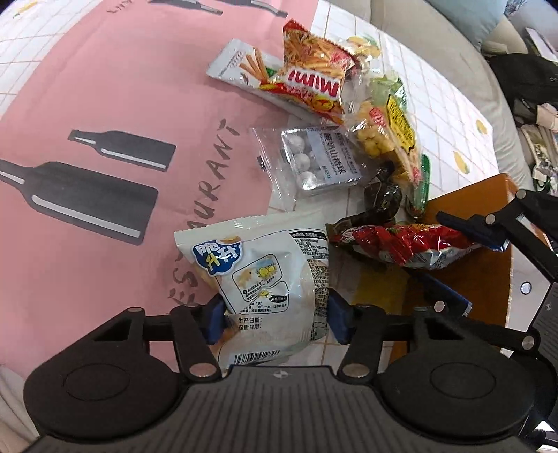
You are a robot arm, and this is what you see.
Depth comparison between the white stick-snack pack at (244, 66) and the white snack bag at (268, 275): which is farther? the white stick-snack pack
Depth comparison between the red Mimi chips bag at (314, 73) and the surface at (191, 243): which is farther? the red Mimi chips bag at (314, 73)
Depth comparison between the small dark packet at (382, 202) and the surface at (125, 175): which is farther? the small dark packet at (382, 202)
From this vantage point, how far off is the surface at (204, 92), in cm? about 19.8 cm
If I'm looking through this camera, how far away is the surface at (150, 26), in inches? about 7.5 in
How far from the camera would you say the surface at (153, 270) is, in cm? about 16.2 cm
